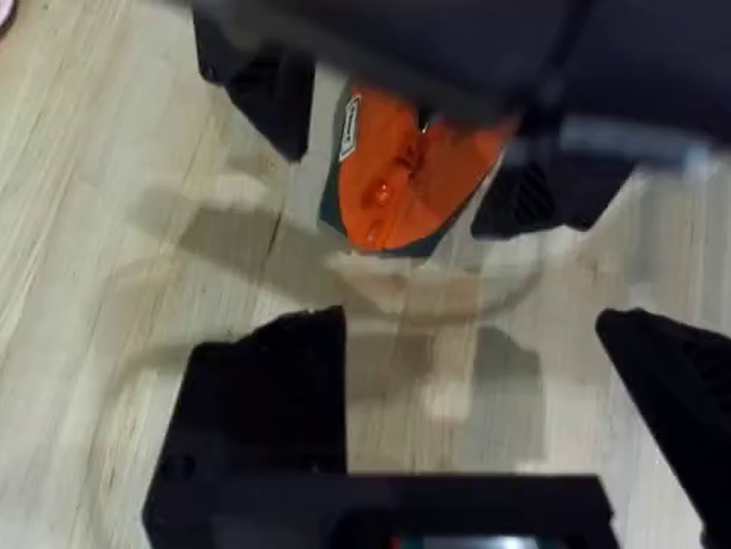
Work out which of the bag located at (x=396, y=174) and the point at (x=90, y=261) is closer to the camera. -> bag located at (x=396, y=174)
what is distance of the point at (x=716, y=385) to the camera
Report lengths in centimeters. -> 15.6
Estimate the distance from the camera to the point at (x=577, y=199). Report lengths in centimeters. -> 21.6
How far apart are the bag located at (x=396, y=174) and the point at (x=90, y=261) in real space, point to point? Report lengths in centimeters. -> 20.1
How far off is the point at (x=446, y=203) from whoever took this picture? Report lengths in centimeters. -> 32.9
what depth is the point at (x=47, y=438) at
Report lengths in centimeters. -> 31.5
